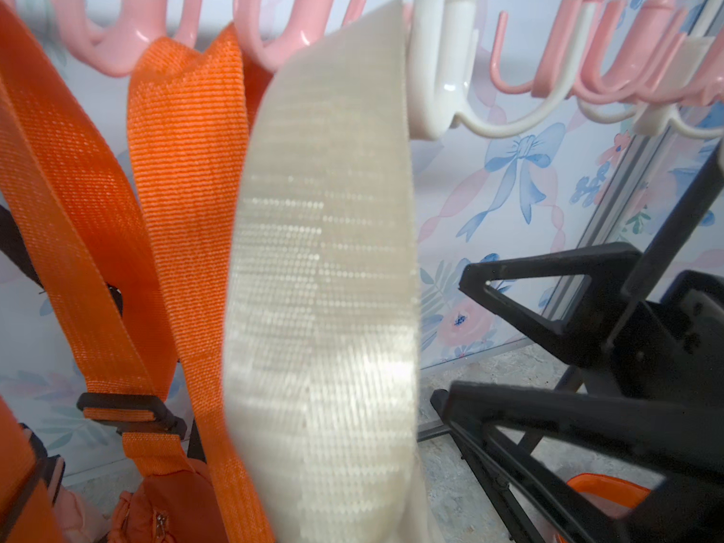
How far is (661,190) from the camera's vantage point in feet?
2.003

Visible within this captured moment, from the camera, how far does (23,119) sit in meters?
0.091

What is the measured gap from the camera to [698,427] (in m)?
0.089

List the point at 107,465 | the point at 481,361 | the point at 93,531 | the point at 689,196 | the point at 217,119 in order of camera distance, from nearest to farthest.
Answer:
the point at 93,531 → the point at 217,119 → the point at 689,196 → the point at 107,465 → the point at 481,361

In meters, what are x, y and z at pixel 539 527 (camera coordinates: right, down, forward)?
(0.037, 0.051, 0.071)

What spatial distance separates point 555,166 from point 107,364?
2.077ft

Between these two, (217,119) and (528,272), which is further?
(528,272)

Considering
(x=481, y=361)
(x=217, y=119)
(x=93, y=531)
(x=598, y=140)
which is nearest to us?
(x=93, y=531)

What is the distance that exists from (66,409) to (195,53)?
47.3 cm

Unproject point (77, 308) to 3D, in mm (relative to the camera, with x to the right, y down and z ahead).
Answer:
(-126, 15, 127)

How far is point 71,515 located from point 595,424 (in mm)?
350

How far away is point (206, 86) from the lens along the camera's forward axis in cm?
9.5

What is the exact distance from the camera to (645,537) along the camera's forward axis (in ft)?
0.329

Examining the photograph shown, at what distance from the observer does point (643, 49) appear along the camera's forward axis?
6.42 inches

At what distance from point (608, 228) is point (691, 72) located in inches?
22.75

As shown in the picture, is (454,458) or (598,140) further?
(598,140)

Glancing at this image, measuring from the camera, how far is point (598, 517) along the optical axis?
106mm

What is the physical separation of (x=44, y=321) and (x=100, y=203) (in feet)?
1.008

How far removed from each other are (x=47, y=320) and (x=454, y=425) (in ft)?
1.374

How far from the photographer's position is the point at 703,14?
1.711 feet

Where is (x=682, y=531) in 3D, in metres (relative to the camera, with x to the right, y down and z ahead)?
(0.082, 0.063, 0.092)

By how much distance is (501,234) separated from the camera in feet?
1.931

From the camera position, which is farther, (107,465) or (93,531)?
(107,465)
